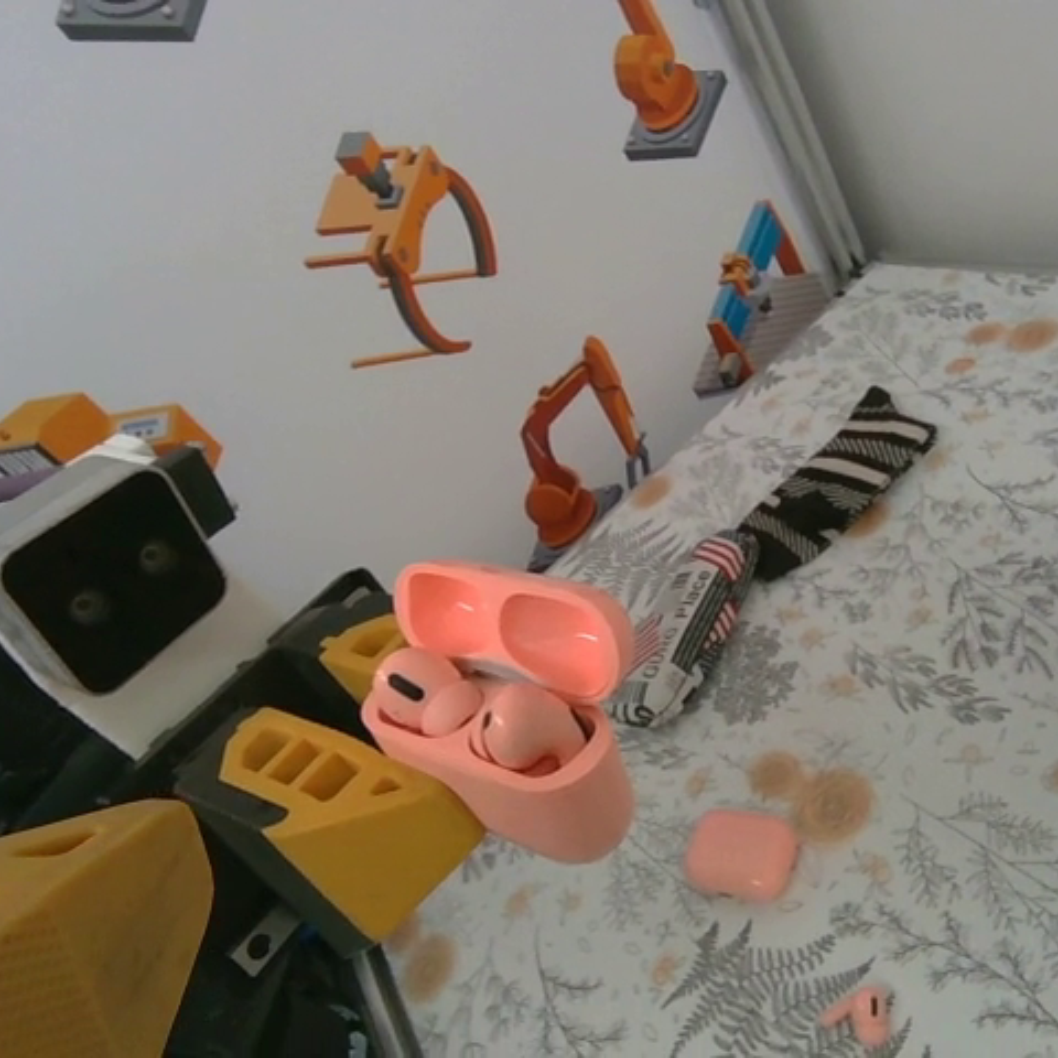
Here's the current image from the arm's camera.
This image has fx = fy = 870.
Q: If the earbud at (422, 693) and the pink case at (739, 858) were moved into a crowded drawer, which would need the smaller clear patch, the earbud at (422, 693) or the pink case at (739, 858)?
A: The earbud.
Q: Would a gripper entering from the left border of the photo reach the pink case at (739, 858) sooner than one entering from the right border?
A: No.
